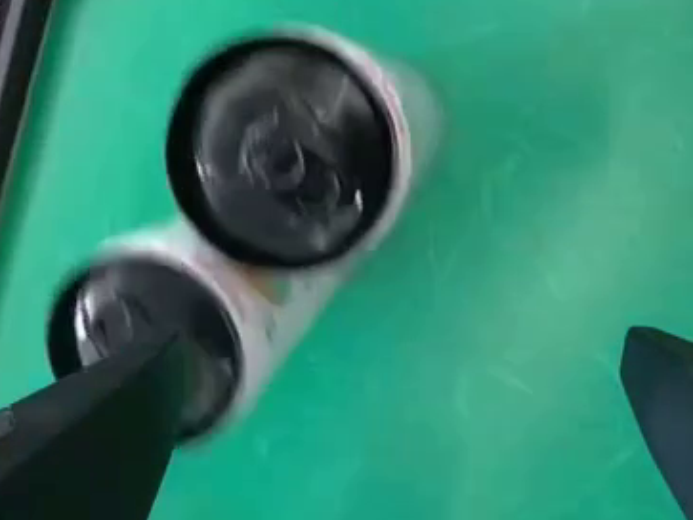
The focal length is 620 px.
Along the camera's viewing axis, point x=531, y=492 is 32.1cm out.
Comparing point x=363, y=369 and point x=583, y=197, the smaller distance from the camera belongs to point x=583, y=197.
The z-distance from the camera to point x=510, y=245 is 29.5cm.
Seen from the camera, point x=132, y=142 lies at a depth of 33.4cm.
